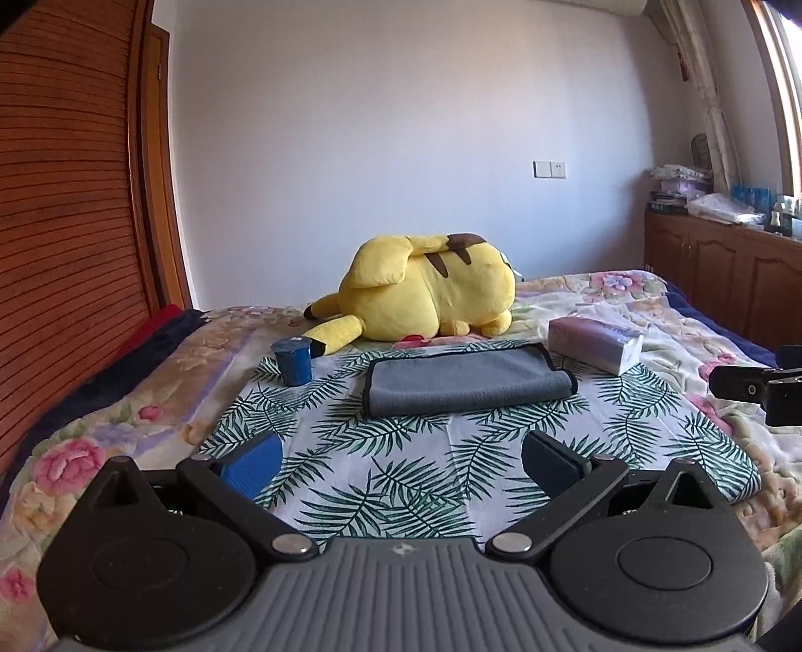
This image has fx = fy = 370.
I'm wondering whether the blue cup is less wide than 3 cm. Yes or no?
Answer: no
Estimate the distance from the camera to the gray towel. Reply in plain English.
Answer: Around 50.6 cm.
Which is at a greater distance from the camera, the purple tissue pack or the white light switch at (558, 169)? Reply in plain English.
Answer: The white light switch is further away.
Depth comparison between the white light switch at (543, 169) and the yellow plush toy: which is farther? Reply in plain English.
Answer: Farther: the white light switch
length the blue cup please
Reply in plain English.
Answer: 7.4 cm or so.
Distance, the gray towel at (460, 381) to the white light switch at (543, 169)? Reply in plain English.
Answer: About 144.1 cm apart.
